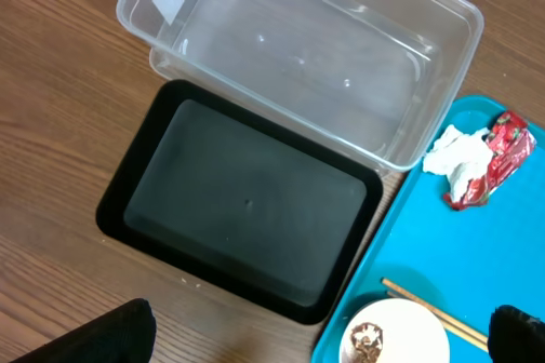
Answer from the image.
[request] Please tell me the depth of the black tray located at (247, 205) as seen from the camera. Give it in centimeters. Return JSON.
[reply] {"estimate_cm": 41.4}
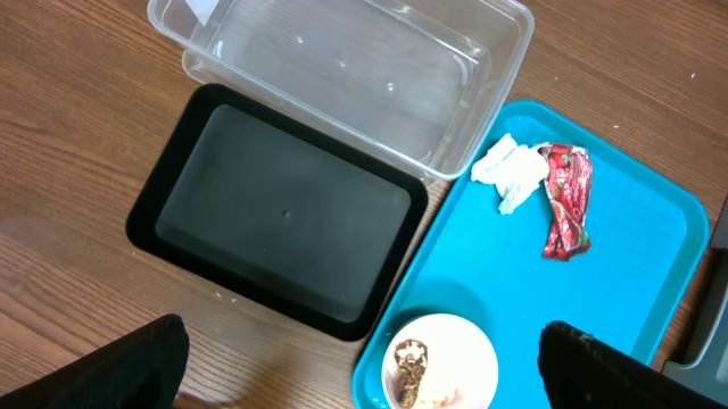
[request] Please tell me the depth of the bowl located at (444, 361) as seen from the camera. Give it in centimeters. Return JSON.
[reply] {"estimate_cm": 40.4}
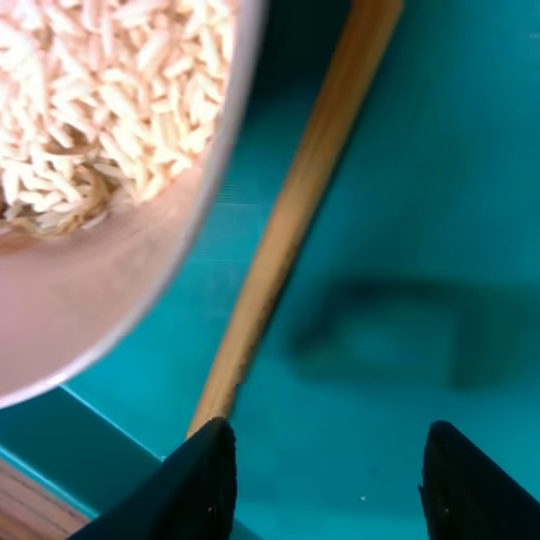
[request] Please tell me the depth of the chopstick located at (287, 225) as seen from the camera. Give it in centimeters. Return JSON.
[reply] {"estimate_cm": 9.2}
